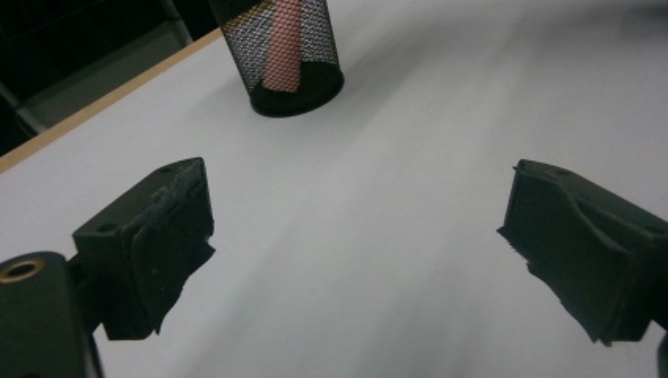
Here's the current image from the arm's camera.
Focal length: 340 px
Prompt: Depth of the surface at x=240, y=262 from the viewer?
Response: 17.9 cm

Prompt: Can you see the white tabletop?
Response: yes

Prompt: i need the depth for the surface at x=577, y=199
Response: 7.2 cm

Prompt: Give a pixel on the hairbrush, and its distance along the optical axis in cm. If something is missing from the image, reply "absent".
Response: absent

